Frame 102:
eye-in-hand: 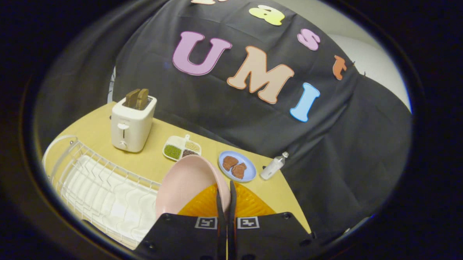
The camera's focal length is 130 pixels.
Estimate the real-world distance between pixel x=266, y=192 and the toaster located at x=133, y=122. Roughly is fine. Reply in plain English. Somewhere around 61 cm.
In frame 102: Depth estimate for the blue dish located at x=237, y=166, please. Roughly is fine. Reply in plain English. 56 cm from the camera.
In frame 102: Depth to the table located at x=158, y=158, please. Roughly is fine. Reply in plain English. 41 cm, roughly.
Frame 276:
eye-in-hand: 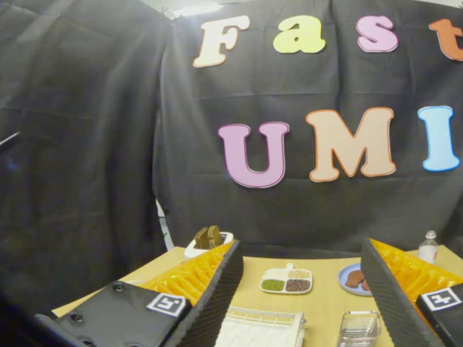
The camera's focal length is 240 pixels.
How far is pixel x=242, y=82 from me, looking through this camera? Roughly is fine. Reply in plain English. I'd say 100 cm.
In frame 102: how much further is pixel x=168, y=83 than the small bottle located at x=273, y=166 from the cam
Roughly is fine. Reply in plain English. Pixel x=168, y=83 is 9 cm farther back.
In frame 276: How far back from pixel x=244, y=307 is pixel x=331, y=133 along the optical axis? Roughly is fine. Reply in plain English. By about 27 cm.
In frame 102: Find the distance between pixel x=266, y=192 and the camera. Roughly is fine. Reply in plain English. Estimated at 51 cm.
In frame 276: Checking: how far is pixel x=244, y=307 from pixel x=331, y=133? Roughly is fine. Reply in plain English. Looks like 77 cm.
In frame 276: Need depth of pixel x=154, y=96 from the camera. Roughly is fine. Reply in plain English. The camera is 110 cm from pixel x=154, y=96.
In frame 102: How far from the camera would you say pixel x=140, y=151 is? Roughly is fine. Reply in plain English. Somewhere near 39 cm.
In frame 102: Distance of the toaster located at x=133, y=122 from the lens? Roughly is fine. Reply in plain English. Looks like 30 cm.
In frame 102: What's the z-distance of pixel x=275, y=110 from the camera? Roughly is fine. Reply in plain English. Around 78 cm.
